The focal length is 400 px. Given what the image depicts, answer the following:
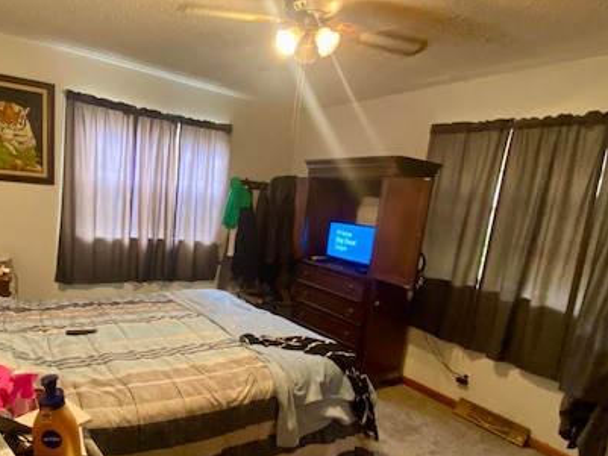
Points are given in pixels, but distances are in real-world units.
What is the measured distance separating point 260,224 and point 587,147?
8.32 feet

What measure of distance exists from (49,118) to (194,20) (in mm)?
1468

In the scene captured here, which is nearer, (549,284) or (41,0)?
(41,0)

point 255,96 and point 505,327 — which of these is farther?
point 255,96

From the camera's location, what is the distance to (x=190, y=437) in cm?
143

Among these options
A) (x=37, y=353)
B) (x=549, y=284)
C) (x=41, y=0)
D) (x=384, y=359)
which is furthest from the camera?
(x=384, y=359)

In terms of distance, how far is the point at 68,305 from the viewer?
228cm

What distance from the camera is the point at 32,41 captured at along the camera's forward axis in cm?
279

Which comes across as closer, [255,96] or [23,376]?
[23,376]

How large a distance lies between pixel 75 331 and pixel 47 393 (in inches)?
50.8

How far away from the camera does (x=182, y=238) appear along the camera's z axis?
12.0 feet

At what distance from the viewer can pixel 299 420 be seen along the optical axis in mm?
1769

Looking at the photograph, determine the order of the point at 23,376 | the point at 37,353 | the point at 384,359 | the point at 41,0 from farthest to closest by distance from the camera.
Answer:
the point at 384,359 > the point at 41,0 > the point at 37,353 > the point at 23,376

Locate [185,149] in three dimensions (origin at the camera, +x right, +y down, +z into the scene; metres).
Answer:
(-1.13, -0.72, 3.64)

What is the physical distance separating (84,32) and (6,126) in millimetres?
930

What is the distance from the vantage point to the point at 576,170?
9.17ft

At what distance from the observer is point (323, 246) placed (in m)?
3.94

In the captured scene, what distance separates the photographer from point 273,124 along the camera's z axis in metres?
4.42

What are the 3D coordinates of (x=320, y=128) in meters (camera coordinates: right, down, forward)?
(0.12, -1.05, 4.48)

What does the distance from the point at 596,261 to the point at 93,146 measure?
3.50 m

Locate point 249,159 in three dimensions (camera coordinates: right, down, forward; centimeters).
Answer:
(-62, -71, 426)

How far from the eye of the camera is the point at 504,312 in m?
2.96

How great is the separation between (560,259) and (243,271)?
252 cm
